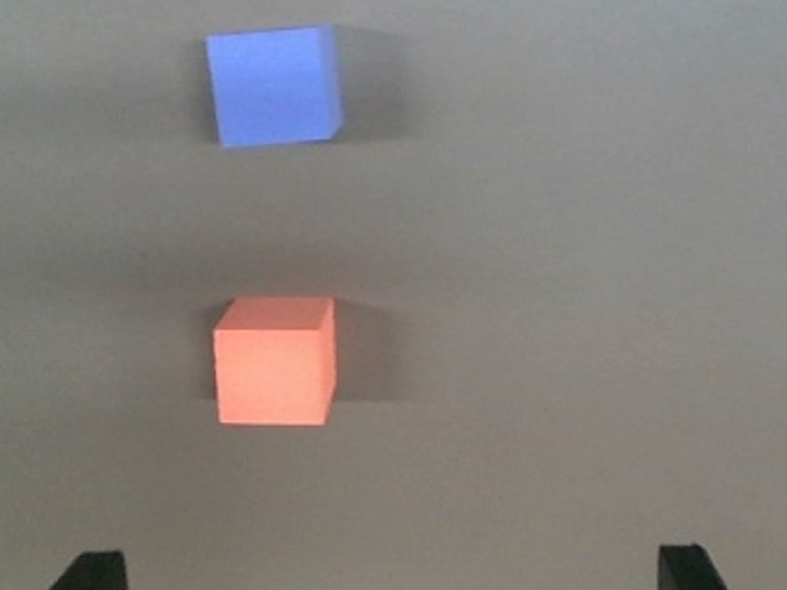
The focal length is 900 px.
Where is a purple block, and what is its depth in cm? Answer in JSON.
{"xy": [275, 89], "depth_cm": 47.9}
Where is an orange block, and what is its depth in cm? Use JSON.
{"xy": [275, 361], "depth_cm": 52.2}
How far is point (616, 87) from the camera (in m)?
0.537
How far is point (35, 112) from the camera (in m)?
0.541
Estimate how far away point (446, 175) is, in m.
0.553
